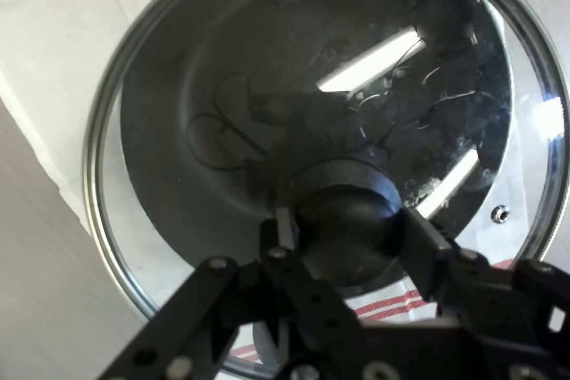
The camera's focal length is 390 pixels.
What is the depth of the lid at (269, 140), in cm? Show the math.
Real size ≈ 24.0 cm
Endpoints: (86, 169), (565, 95)
Apparent size = sqrt((565 - 86)^2 + (169 - 95)^2) = 485 px
Distance from the camera = focal length * real size / apparent size = 390 * 24.0 / 485 = 19.3 cm
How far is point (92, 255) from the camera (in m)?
0.39
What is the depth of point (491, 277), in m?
0.12
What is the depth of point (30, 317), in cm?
41.3
